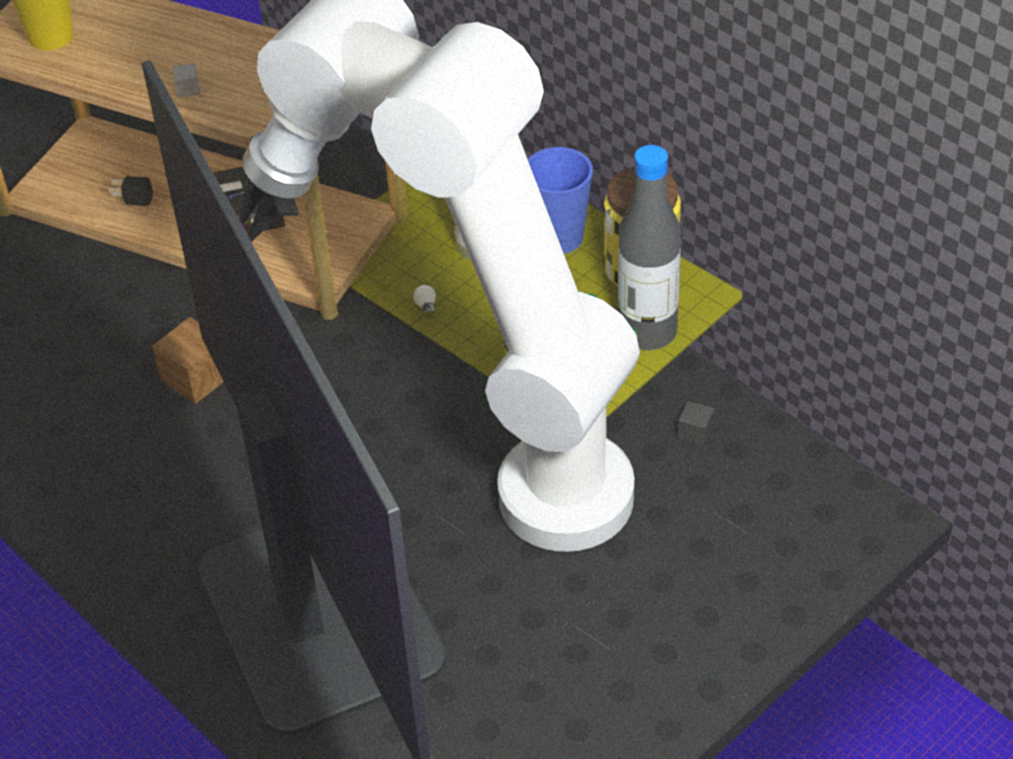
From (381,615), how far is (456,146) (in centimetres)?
36.3

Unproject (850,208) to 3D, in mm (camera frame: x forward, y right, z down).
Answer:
(2242, 393, -196)

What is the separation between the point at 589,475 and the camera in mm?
1772

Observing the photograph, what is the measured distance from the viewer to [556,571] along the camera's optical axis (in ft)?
5.874

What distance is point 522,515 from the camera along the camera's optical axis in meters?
1.793

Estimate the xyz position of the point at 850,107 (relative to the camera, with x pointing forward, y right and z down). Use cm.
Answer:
(214.8, 37.7, -29.9)

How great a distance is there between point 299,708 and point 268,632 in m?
0.086

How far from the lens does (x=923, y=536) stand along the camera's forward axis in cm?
180.2

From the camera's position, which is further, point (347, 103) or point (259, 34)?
point (259, 34)

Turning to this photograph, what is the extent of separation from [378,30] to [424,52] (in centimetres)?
6.6

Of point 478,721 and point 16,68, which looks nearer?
point 478,721

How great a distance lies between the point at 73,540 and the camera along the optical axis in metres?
1.837

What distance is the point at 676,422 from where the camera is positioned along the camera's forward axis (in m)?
1.908

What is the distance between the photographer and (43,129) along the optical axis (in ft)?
7.370

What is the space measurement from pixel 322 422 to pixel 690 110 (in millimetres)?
1093

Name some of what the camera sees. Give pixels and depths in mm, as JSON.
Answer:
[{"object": "bottle", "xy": [650, 254], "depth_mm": 1875}]

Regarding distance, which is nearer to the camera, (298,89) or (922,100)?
(298,89)

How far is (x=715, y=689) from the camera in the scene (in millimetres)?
1698
